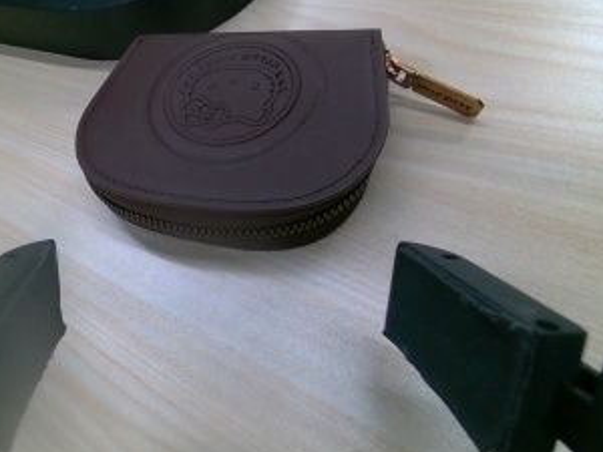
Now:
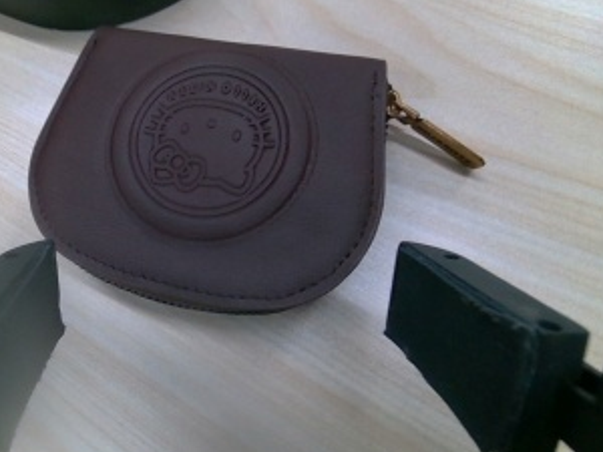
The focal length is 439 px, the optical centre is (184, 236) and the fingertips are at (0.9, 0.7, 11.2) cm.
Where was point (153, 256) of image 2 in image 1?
[181, 178]
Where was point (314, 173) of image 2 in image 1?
[324, 104]
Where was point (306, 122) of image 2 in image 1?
[315, 70]
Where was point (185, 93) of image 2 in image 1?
[212, 62]
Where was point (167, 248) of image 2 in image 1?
[194, 171]
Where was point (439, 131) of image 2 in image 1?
[437, 83]
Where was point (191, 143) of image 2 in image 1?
[217, 95]
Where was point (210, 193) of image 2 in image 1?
[232, 128]
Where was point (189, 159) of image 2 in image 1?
[215, 106]
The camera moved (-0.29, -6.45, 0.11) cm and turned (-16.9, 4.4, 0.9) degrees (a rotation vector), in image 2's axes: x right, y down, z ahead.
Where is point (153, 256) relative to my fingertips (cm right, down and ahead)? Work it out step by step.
Same point in image 1: (181, 178)
Lens distortion: small
Corrected for the turn = (181, 178) rotated by (16.9, -4.4, -0.9) degrees = (143, 36)
Parallax in y = 36 − 256 = -220 px
Pixels from centre = 36 − 236 = -200 px
Depth = (focal length × move down − pixels from centre × move ahead) ÷ parallax = (439 × (-6.45) − (-200) × 0.11) ÷ (-220) = (-2831.55 − (-22)) ÷ (-220) = -2809.55 ÷ (-220) = 12.8 cm
Right of the camera = (x − centre x) × depth ÷ focal length = (153 − 184) × 12.8 ÷ 439 = -0.9 cm
Down from the camera = (y − centre y) × depth ÷ focal length = (256 − 236) × 12.8 ÷ 439 = 0.6 cm
Offset = (right, down, depth) − fingertips = (-0.9, 0.6, 12.8) − (0.9, 0.7, 11.2) = (-1.8, -0.1, 1.6) cm
If I closed now, would that point be between the fingertips? no
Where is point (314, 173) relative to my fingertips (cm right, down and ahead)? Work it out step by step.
Same point in image 1: (324, 104)
Lens distortion: small
Corrected for the turn = (324, 104) rotated by (16.9, -4.4, -0.9) degrees = (302, -53)
Parallax in y = -53 − 173 = -226 px
Pixels from centre = -53 − 236 = -289 px
Depth = (focal length × move down − pixels from centre × move ahead) ÷ parallax = (439 × (-6.45) − (-289) × 0.11) ÷ (-226) = (-2831.55 − (-31.79)) ÷ (-226) = -2799.76 ÷ (-226) = 12.4 cm
Right of the camera = (x − centre x) × depth ÷ focal length = (314 − 184) × 12.4 ÷ 439 = 3.7 cm
Down from the camera = (y − centre y) × depth ÷ focal length = (173 − 236) × 12.4 ÷ 439 = -1.8 cm
Offset = (right, down, depth) − fingertips = (3.7, -1.8, 12.4) − (0.9, 0.7, 11.2) = (2.8, -2.5, 1.2) cm
If I closed now, would that point be between the fingertips? no
